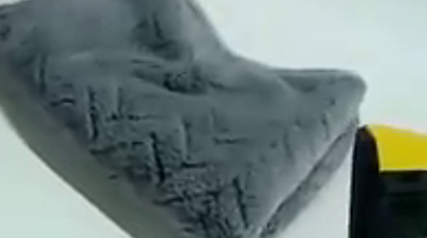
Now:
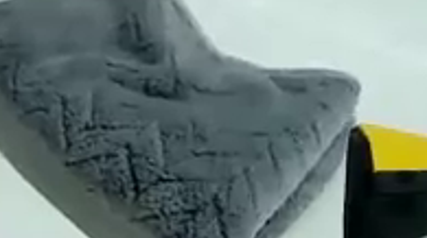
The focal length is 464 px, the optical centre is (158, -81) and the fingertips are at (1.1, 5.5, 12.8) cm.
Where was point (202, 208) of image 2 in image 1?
[224, 190]
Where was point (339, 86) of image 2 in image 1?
[347, 84]
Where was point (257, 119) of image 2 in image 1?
[271, 112]
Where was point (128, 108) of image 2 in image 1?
[153, 99]
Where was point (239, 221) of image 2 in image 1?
[257, 202]
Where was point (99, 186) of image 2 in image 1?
[124, 172]
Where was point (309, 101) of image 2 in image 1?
[319, 98]
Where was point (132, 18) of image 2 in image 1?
[151, 18]
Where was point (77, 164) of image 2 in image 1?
[103, 152]
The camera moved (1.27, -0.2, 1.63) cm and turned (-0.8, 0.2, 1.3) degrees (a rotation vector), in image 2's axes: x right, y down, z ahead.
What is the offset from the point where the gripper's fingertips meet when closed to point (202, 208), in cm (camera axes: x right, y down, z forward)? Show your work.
Match in image 1: (224, 190)
Lens distortion: too large to triangulate
Estimated depth ≈ 16.2 cm
Right of the camera ≈ 1.8 cm
Down from the camera ≈ 11.8 cm
From the fingertips = (right, down, depth) - fingertips = (1.8, 11.8, 16.2) - (1.1, 5.5, 12.8) = (0.7, 6.3, 3.4) cm
Would the fingertips close on that exact spot? no
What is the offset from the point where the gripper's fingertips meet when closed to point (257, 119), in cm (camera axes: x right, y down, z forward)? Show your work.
Match in image 1: (271, 112)
Lens distortion: large, but it mostly cancels out here
Without the rotation = (271, 112) rotated by (0.8, -0.2, -1.3) degrees = (273, 102)
Shift in y = 102 - 119 = -17 px
Pixels from centre = 102 - (-81) = 183 px
Depth = (focal length × move down - pixels from centre × move ahead) / shift = (464 × (-0.2) - 183 × 1.63) / (-17) = (-92.8 - 298.29) / (-17) = -391.09 / (-17) = 23.0 cm
Right of the camera ≈ 5.3 cm
Down from the camera ≈ 10.8 cm
From the fingertips = (right, down, depth) - fingertips = (5.3, 10.8, 23.0) - (1.1, 5.5, 12.8) = (4.2, 5.3, 10.2) cm
Would the fingertips close on that exact spot? no
